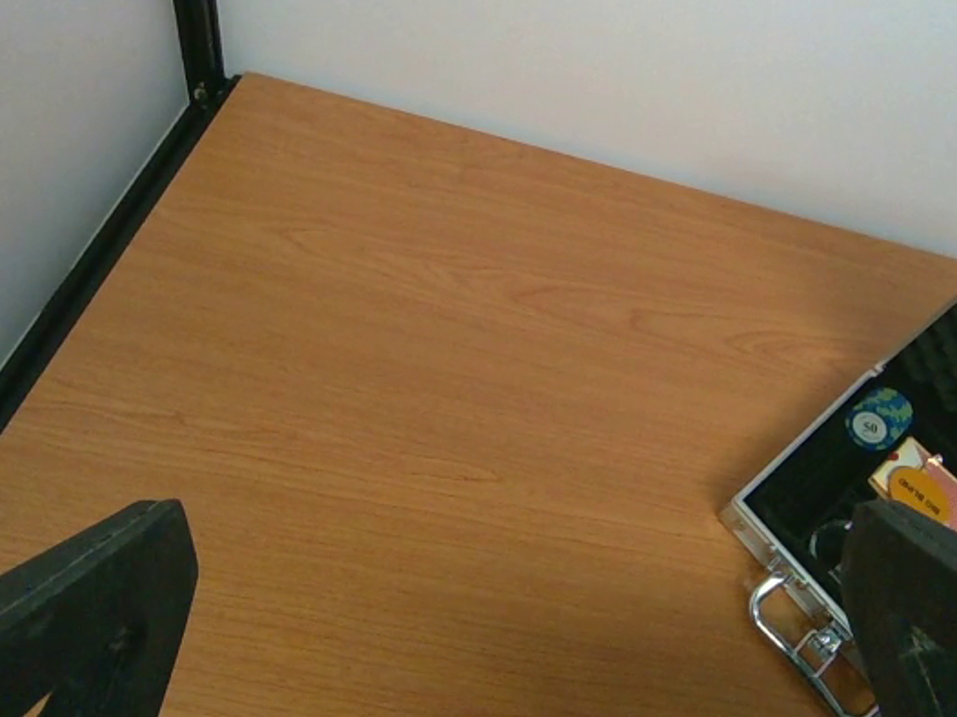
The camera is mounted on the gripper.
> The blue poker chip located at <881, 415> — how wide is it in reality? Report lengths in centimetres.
5.7 centimeters wide.
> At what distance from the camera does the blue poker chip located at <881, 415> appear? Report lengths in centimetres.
Maybe 58.1 centimeters.
